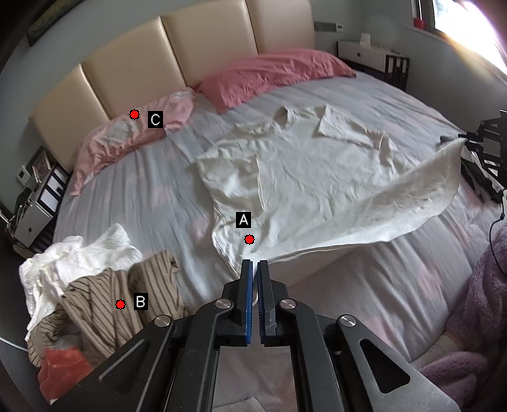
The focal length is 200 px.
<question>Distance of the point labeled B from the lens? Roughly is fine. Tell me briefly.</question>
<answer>The depth at the point labeled B is 224 mm.</answer>
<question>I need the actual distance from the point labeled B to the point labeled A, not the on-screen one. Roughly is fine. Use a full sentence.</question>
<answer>Between the point labeled B and the point labeled A, the distance is 251 mm.</answer>
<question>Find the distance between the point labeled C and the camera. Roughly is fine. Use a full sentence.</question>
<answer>The photo places the point labeled C at a depth of 720 mm.</answer>
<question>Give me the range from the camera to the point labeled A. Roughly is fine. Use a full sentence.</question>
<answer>The camera sees the point labeled A at a depth of 350 mm.</answer>
